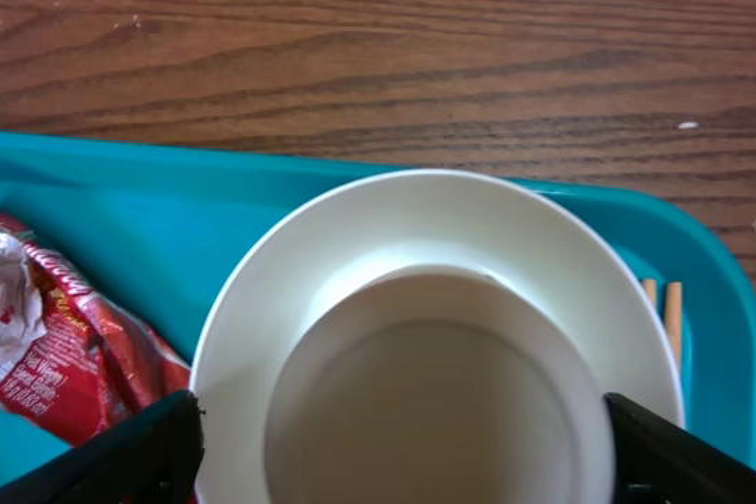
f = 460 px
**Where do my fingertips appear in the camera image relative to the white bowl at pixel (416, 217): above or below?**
Below.

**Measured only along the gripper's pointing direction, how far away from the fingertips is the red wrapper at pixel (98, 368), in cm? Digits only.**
4.0

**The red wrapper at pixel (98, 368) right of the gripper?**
Nope.

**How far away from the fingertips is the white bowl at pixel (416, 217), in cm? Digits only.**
5.1

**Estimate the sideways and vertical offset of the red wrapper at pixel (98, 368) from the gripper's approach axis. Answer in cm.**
9.3 to the left, then 2.1 down

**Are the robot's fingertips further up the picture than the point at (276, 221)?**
Nope.

